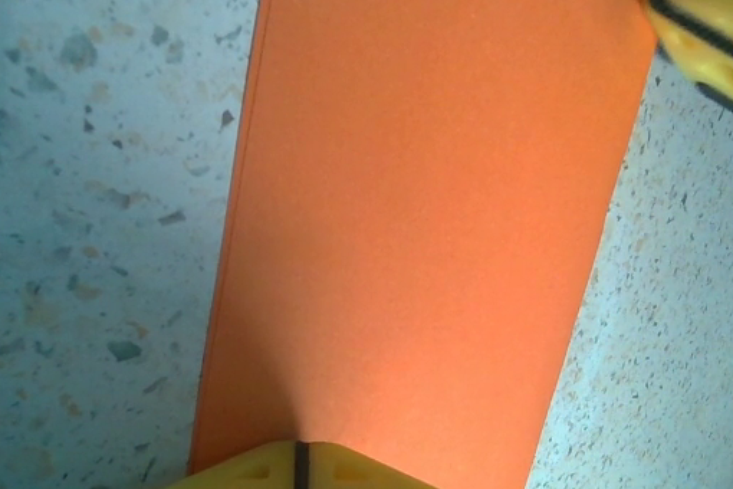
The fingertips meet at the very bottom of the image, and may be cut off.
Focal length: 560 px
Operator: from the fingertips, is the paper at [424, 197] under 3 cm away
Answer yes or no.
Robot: no
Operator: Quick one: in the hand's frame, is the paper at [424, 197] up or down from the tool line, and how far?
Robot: 4.1 cm up
